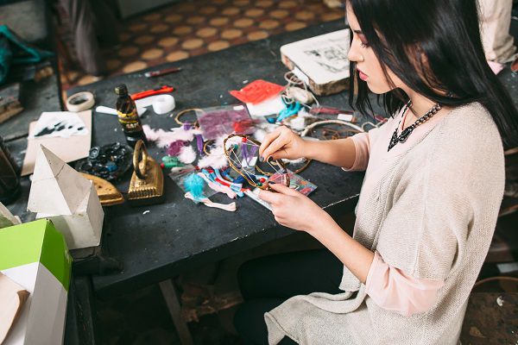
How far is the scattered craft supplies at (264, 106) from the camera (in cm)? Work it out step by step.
Endpoints: (249, 113), (284, 103)
Physical size ≈ 15.7 cm
Apparent size = √((284 − 249)² + (113 − 103)²) = 36 px
Focal length ≈ 410 px
Depth = focal length × physical size / apparent size = 410 × 15.7 / 36 = 178.8 cm
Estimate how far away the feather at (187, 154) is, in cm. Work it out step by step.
Endpoints: (177, 156), (196, 156)
Physical size ≈ 7.2 cm
Apparent size = 196 − 177 = 19 px
Depth = focal length × physical size / apparent size = 410 × 7.2 / 19 = 155.4 cm
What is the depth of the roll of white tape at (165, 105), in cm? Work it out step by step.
Endpoints: (151, 104), (175, 104)
Physical size ≈ 10.2 cm
Apparent size = 175 − 151 = 24 px
Depth = focal length × physical size / apparent size = 410 × 10.2 / 24 = 174.2 cm
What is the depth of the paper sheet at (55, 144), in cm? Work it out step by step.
Endpoints: (21, 175), (91, 111)
Physical size ≈ 37.8 cm
Apparent size = √((91 − 21)² + (175 − 111)²) = 95 px
Depth = focal length × physical size / apparent size = 410 × 37.8 / 95 = 163.1 cm
